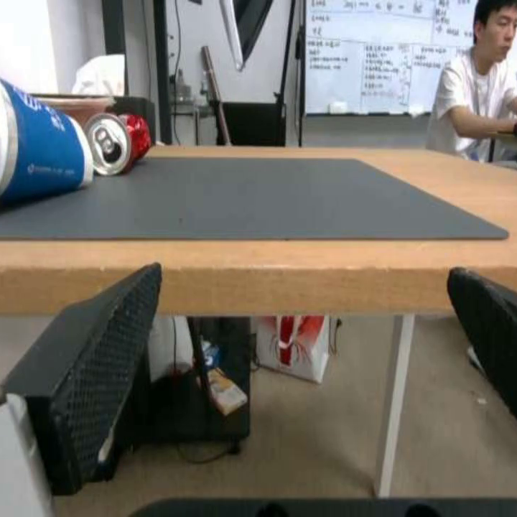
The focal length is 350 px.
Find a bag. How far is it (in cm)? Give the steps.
Position in the image: (292, 343)
Edges: (256, 349), (327, 349)
Size in the image = 327 - 256 = 71 px
Physical size ≈ 29.9 cm
Depth = focal length * physical size / size in the image = 350 * 29.9 / 71 = 147.4 cm
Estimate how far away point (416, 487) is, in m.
1.02
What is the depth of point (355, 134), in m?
2.81
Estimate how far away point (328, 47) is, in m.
2.42
